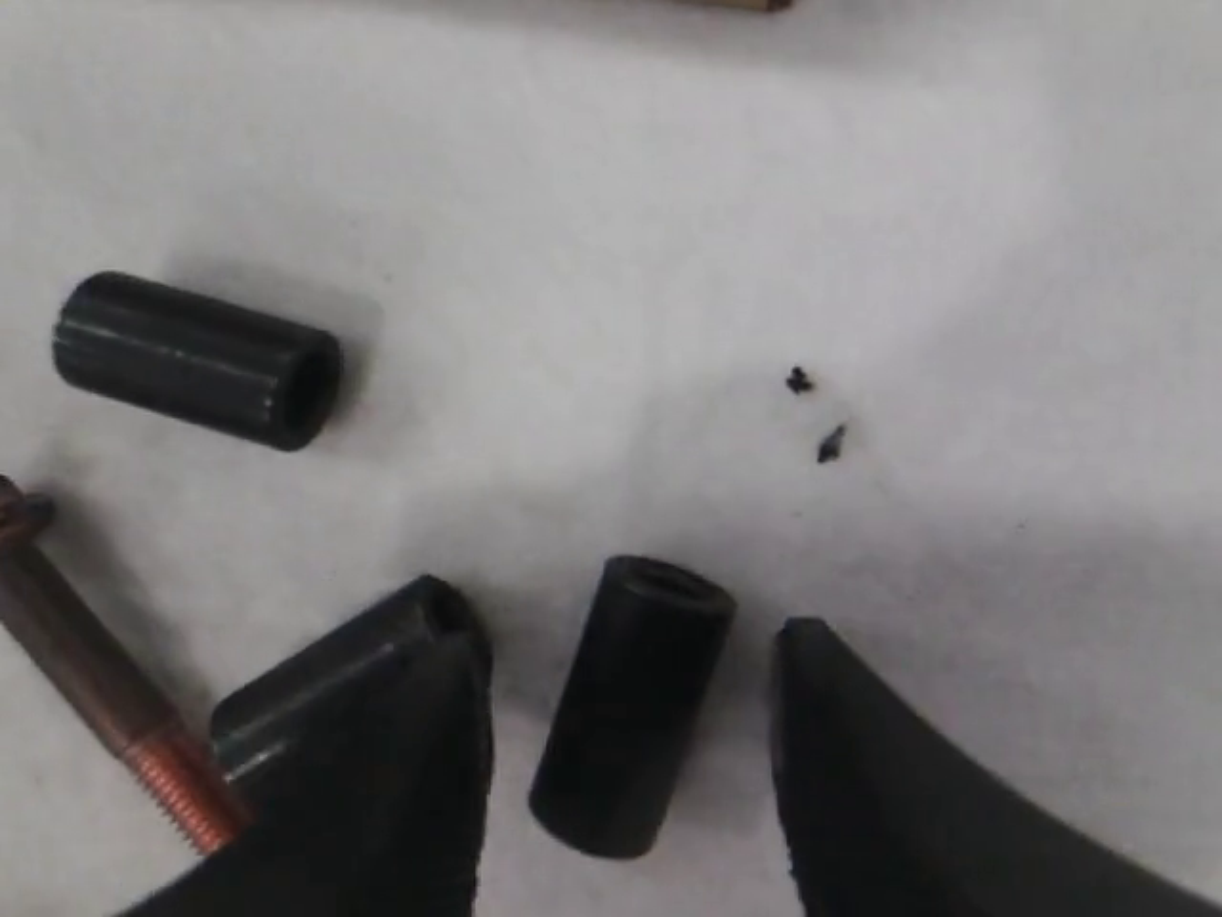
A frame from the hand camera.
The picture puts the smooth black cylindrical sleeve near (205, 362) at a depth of 12 centimetres.
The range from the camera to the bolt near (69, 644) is 13 centimetres.
